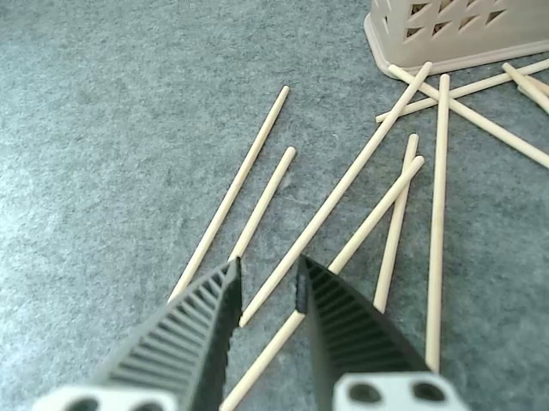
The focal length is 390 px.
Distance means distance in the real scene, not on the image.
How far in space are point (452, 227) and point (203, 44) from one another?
225mm

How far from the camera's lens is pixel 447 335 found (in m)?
0.182

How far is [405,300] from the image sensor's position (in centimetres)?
19.2

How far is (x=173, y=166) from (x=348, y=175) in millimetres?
112

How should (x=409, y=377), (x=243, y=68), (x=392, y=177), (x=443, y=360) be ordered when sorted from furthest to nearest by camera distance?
1. (x=243, y=68)
2. (x=392, y=177)
3. (x=443, y=360)
4. (x=409, y=377)

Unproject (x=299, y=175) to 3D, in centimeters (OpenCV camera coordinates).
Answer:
(1.6, -1.8, 23.4)

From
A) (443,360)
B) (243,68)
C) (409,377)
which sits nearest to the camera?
(409,377)

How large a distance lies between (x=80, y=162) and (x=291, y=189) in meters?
0.148

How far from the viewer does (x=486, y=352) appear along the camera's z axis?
176mm

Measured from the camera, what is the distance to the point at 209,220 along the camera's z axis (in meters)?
0.229

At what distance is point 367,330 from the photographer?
0.094m

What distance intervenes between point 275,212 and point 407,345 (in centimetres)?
14.2

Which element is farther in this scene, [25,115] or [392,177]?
[25,115]

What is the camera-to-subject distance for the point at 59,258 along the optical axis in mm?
233

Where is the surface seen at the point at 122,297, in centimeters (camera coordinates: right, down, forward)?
(-8.3, 5.1, 21.5)

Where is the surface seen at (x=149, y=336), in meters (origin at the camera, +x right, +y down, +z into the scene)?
(-0.029, 0.031, 0.092)

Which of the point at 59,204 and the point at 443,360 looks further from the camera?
the point at 59,204

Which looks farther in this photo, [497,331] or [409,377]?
[497,331]

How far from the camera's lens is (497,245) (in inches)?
7.79

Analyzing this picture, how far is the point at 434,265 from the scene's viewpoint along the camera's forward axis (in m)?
0.194

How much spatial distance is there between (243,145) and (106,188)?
0.092 m

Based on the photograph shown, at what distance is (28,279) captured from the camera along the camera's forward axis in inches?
9.02

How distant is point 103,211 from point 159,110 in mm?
84
